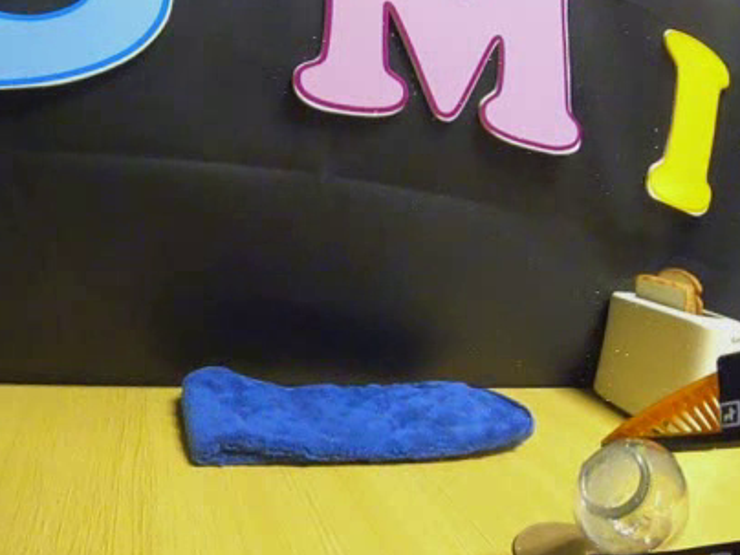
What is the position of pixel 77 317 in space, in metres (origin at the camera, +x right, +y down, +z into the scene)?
(-0.280, 0.040, 0.513)

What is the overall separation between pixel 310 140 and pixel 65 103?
22.7 cm

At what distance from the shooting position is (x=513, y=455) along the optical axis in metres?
0.557

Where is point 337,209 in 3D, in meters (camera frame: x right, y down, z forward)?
(-0.029, -0.075, 0.586)

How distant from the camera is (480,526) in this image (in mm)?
408

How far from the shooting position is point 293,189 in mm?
562

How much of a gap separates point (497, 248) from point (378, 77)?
0.803 ft

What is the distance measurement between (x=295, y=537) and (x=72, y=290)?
0.337m

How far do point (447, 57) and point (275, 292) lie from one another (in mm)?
339

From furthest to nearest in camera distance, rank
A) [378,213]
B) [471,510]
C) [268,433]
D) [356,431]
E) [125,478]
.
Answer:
[378,213] > [356,431] > [268,433] > [471,510] > [125,478]

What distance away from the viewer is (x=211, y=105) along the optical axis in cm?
50.8

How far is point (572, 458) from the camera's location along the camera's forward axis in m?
0.563

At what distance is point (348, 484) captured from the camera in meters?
0.450

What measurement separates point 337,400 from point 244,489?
0.644 feet

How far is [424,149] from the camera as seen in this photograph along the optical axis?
60.3 centimetres

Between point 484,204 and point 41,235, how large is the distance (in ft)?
1.519

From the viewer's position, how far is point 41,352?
510 mm

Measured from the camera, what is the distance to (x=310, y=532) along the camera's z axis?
1.201 ft

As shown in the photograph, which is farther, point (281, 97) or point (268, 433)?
point (281, 97)

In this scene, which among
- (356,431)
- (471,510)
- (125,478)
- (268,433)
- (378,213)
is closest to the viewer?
(125,478)

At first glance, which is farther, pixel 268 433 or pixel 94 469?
pixel 268 433

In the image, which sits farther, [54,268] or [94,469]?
[54,268]

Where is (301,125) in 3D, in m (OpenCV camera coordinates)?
(-0.053, -0.163, 0.547)
